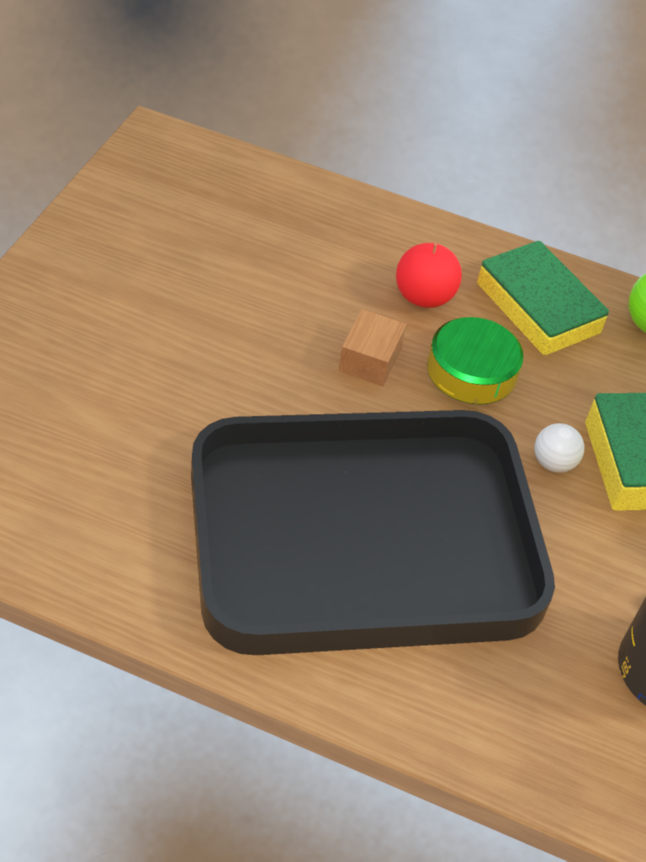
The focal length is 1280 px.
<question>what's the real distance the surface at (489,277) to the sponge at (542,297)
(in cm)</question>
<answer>approx. 5.8 centimeters</answer>
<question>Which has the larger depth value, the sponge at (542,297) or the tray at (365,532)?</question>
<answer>the sponge</answer>
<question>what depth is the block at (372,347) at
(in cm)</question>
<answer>approx. 115.5 centimeters</answer>
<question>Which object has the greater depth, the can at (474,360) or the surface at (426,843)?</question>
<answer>the surface at (426,843)</answer>
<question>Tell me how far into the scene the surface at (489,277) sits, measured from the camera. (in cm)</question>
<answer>approx. 124.7 centimeters</answer>
